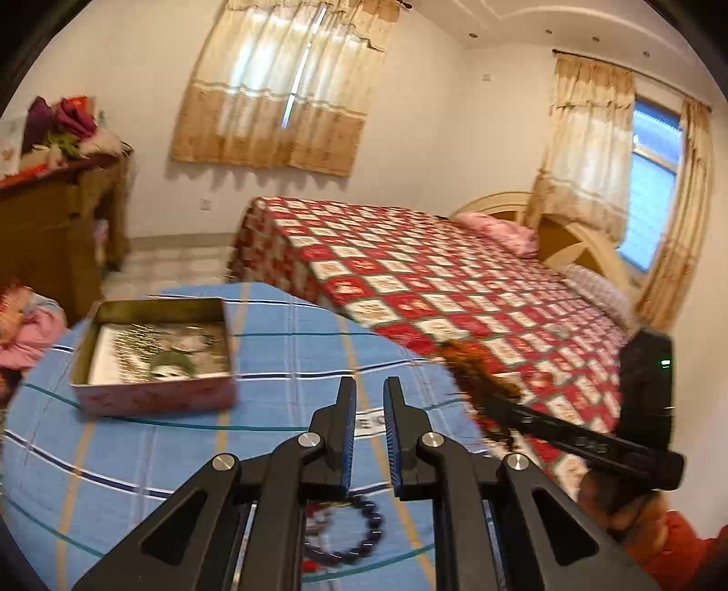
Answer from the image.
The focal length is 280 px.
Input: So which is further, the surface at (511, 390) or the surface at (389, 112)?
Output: the surface at (389, 112)
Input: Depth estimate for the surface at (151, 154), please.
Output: approx. 1.29 m
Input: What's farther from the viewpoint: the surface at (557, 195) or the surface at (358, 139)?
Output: the surface at (358, 139)
